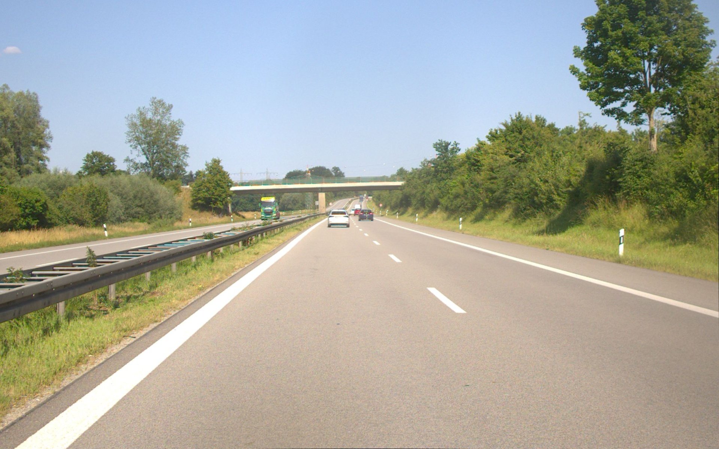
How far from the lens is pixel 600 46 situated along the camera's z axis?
182 ft

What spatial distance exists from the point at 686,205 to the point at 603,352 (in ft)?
115

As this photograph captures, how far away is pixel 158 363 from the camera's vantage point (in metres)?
12.3

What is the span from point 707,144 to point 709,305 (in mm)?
28802

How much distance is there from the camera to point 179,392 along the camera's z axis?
1044 cm

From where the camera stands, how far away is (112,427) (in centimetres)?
879

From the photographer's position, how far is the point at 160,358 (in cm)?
1274

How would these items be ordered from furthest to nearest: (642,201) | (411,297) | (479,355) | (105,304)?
(642,201)
(411,297)
(105,304)
(479,355)

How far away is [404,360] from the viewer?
12732 mm

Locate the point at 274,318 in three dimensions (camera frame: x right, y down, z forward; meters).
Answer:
(-1.12, 1.32, 17.37)

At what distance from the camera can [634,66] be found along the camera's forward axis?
53.3 meters

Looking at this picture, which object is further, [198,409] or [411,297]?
[411,297]

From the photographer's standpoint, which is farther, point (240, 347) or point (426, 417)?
point (240, 347)

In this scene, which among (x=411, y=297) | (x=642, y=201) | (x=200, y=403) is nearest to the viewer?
(x=200, y=403)

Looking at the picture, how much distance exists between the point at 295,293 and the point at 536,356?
961 cm

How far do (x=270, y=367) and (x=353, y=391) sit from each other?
161 cm

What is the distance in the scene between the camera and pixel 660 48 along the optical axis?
5275 centimetres

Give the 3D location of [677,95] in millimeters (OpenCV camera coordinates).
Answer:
(13599, -5266, 54488)

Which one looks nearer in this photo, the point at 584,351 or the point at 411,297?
the point at 584,351

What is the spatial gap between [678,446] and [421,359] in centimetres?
479

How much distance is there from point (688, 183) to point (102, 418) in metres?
41.1

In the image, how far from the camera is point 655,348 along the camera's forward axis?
45.6 feet

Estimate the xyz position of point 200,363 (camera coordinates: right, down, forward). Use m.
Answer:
(-1.51, 1.37, 12.38)
